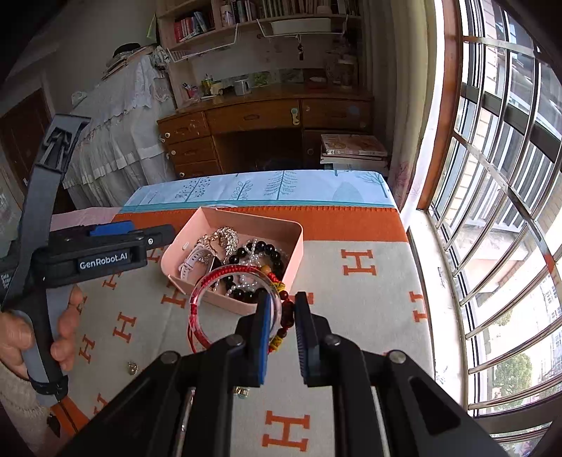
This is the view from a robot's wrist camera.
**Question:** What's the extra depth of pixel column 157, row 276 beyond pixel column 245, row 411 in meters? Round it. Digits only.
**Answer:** 0.13

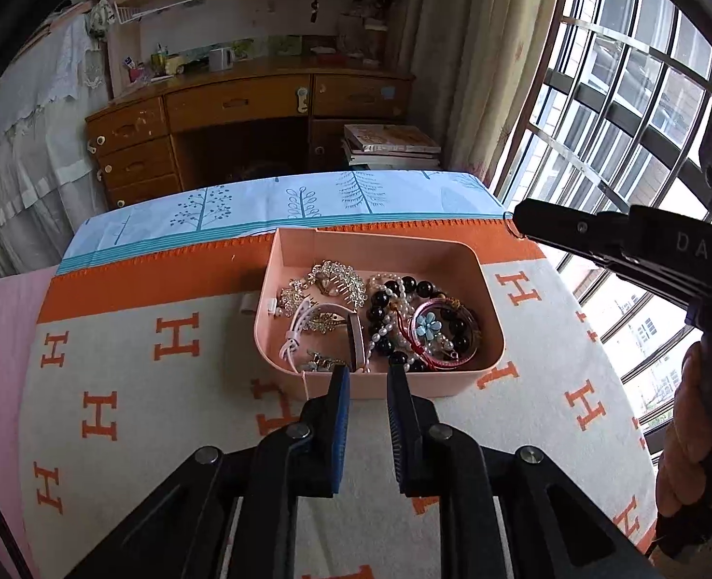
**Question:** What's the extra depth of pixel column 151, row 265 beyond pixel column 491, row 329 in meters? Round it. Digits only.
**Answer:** 0.06

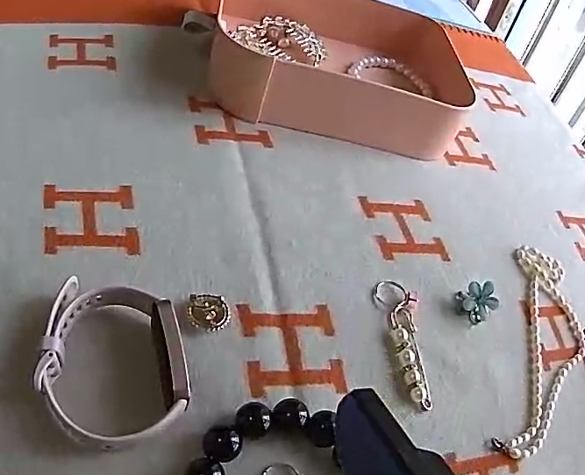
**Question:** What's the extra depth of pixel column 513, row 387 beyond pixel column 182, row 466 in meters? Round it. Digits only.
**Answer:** 0.07

